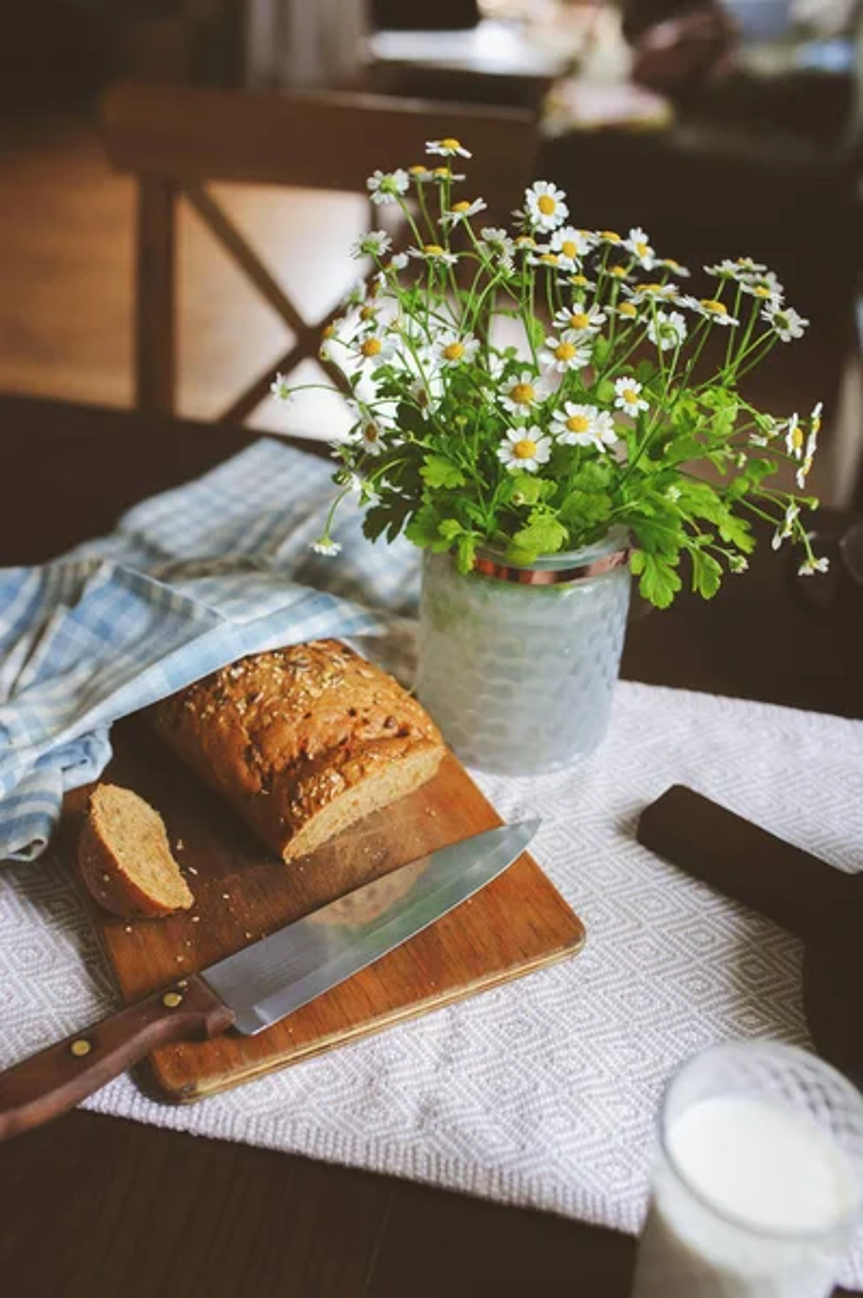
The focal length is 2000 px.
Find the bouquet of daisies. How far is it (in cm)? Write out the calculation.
Pixel: (559, 390)
Edges: (347, 303), (814, 502)
Size in pixels = √((814 − 347)² + (502 − 303)²) = 508 px
Actual size ≈ 26.1 cm
Depth = focal length × actual size / size in pixels = 2000 × 26.1 / 508 = 102.8 cm
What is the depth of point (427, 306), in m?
1.023
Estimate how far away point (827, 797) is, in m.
1.121
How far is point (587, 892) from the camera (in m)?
1.042
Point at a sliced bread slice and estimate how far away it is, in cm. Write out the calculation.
Pixel: (128, 857)
Edges: (96, 788), (158, 914)
Size in pixels = √((158 − 96)² + (914 − 788)²) = 140 px
Actual size ≈ 7.1 cm
Depth = focal length × actual size / size in pixels = 2000 × 7.1 / 140 = 101.4 cm
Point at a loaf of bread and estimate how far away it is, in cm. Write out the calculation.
Pixel: (303, 740)
Edges: (154, 723), (442, 753)
Size in pixels = √((442 − 154)² + (753 − 723)²) = 290 px
Actual size ≈ 15.5 cm
Depth = focal length × actual size / size in pixels = 2000 × 15.5 / 290 = 106.9 cm
